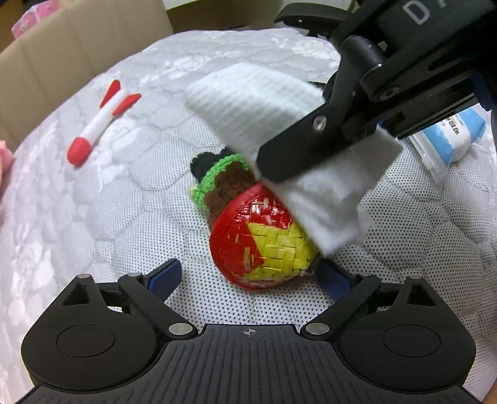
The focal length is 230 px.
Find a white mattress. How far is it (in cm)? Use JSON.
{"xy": [111, 218], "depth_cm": 18.1}
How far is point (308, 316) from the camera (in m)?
0.115
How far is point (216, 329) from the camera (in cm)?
6.3
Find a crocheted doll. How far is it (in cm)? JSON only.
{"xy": [259, 247], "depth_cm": 10.7}
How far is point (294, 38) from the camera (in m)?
0.357
